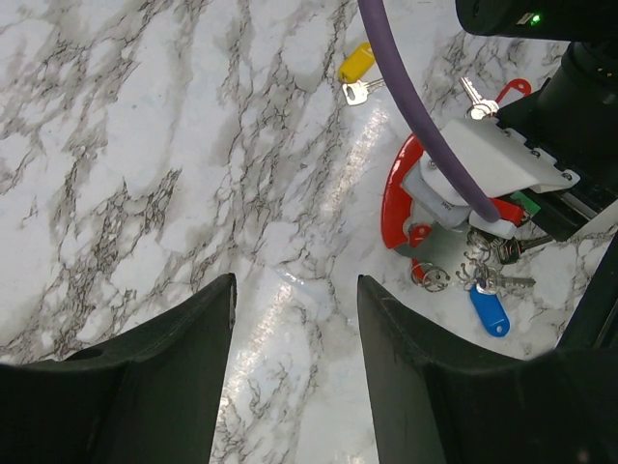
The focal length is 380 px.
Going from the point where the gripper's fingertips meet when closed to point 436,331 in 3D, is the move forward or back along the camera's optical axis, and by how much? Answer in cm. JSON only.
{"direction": "back", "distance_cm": 5.8}

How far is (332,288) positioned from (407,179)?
6.49 inches

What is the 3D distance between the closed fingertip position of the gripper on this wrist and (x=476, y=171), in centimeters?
10.5

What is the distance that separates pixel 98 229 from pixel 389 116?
29.8cm

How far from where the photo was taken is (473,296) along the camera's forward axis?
1.091 ft

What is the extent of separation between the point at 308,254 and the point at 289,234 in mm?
26

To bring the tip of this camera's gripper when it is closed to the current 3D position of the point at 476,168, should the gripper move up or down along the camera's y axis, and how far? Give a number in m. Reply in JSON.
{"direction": "up", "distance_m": 0.052}

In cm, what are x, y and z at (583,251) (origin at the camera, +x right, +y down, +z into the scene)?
(24.3, 1.4, 33.4)

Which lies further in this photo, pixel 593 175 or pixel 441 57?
pixel 441 57

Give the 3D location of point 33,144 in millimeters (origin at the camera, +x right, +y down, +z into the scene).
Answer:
(-279, -92, 375)

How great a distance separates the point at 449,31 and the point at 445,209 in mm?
264

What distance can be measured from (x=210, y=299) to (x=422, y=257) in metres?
0.260

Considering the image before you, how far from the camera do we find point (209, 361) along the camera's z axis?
11.0 cm

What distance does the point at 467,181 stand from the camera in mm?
160

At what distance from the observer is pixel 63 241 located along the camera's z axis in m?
0.362

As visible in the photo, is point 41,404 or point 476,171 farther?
point 476,171

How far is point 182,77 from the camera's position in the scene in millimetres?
374

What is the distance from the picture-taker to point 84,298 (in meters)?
0.354

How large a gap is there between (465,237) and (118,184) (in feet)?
1.090

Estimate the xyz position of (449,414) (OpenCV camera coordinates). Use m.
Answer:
(0.020, 0.026, 0.054)

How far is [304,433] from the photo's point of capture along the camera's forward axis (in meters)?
0.330

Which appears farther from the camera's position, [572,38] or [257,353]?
[257,353]

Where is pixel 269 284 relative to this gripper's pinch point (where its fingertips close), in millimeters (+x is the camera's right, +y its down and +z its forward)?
(-32, 25, 197)

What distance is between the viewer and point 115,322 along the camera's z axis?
350 millimetres

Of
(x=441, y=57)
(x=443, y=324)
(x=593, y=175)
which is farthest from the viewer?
(x=441, y=57)

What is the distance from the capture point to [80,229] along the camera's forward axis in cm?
36.2

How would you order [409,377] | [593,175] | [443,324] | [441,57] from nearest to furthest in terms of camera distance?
[409,377]
[593,175]
[443,324]
[441,57]
